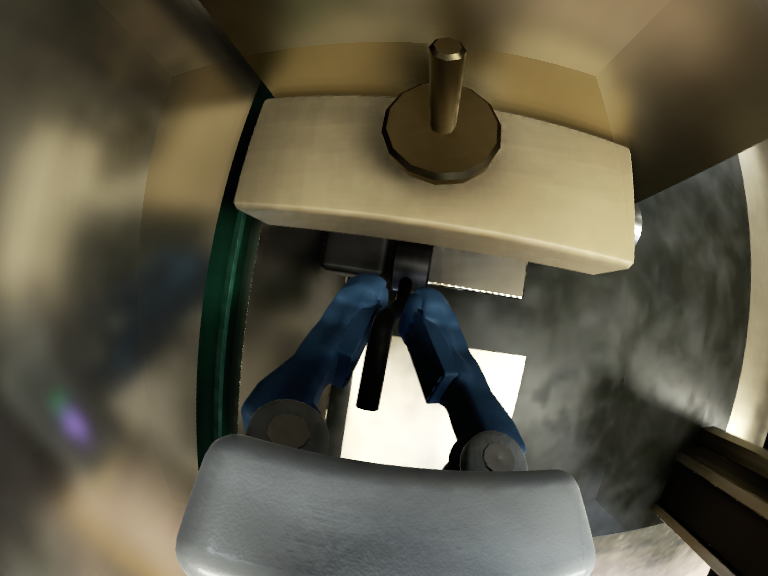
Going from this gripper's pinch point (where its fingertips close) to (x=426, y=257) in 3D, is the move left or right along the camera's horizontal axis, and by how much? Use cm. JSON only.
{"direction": "right", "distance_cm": 1.9}

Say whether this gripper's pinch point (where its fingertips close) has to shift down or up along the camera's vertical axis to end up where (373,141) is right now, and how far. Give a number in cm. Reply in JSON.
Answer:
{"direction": "up", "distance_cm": 4.5}

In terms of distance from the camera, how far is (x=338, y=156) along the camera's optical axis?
0.078 meters

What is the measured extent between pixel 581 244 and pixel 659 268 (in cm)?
22.0

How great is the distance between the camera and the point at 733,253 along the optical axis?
0.177 metres

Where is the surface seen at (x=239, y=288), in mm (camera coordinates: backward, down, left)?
(-106, 0, 53)

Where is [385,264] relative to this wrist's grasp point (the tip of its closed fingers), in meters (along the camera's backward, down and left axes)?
(-0.036, -0.018, 0.003)

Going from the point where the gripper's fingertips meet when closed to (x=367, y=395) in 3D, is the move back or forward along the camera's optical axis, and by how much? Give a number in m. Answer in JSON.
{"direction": "back", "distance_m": 0.035}

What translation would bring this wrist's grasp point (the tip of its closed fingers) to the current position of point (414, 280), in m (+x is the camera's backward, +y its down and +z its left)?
(-0.047, -0.010, -0.013)

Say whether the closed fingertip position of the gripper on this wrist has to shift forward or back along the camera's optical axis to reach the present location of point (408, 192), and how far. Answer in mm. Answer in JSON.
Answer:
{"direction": "back", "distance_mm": 47}

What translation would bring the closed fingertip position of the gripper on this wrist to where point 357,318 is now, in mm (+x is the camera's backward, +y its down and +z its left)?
(26, 3, 12)

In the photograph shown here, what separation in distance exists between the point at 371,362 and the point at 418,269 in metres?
0.086

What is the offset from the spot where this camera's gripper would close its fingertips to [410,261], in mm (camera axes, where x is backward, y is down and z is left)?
(-44, -20, -10)

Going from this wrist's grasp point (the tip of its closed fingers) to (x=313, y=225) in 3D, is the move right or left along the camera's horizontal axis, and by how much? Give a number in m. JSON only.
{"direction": "left", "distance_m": 0.026}

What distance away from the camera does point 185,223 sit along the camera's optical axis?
0.068m

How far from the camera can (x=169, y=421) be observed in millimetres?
67

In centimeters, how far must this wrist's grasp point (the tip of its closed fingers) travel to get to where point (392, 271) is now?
5.0

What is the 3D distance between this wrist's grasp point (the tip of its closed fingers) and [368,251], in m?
0.044

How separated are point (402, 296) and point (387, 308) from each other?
0.060 metres

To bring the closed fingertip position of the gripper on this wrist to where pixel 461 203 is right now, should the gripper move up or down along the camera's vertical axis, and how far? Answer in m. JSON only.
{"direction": "up", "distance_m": 0.027}
